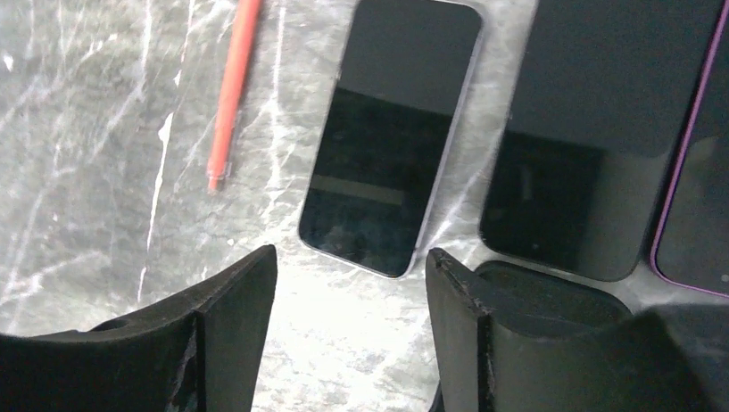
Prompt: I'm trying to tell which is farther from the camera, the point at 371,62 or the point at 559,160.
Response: The point at 371,62.

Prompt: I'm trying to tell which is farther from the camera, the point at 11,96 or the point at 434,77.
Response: The point at 11,96.

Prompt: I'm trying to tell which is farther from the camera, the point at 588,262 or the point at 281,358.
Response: The point at 281,358.

